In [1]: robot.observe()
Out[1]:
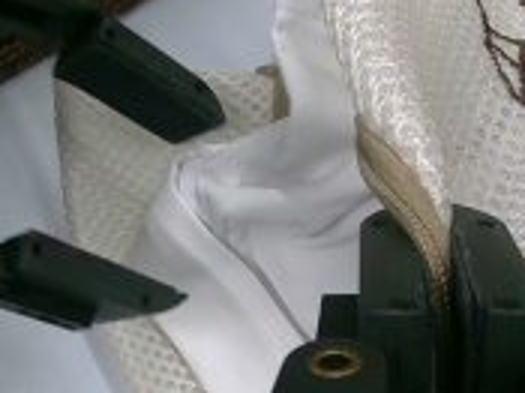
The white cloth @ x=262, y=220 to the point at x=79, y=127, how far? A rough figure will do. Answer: ~7 cm
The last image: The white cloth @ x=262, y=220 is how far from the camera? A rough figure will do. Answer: ~18 cm
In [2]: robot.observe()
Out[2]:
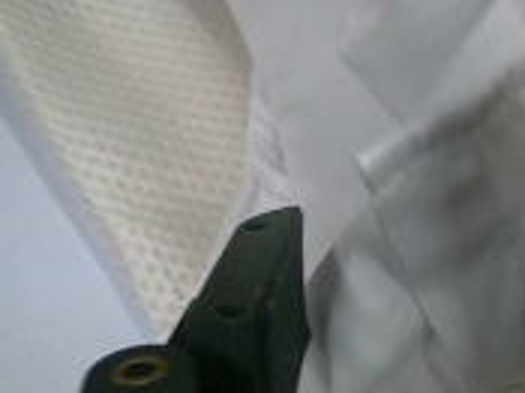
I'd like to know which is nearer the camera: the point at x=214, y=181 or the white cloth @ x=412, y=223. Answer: the white cloth @ x=412, y=223
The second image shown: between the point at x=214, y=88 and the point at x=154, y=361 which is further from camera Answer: the point at x=214, y=88
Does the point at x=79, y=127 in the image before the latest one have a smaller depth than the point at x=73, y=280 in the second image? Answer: no
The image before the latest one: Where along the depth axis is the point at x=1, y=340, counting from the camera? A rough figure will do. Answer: ~23 cm
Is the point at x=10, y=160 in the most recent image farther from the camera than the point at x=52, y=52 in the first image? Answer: no
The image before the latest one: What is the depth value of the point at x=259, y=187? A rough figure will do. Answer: ~18 cm
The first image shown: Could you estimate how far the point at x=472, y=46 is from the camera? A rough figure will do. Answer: ~16 cm
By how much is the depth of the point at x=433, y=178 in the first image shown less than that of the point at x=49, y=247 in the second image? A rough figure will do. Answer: 7 cm
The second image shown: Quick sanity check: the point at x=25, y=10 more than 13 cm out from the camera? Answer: yes
